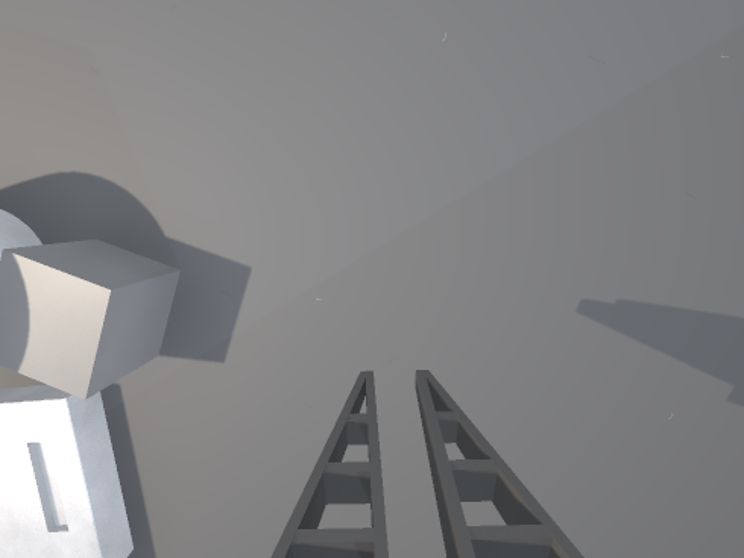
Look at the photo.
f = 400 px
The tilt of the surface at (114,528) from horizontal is 90°.
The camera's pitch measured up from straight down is 12°.
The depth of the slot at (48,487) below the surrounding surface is 0.5 centimetres.
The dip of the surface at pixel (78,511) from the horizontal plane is 0°.
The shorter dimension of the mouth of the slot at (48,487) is 1.3 centimetres.
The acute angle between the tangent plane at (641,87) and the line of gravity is 90°.
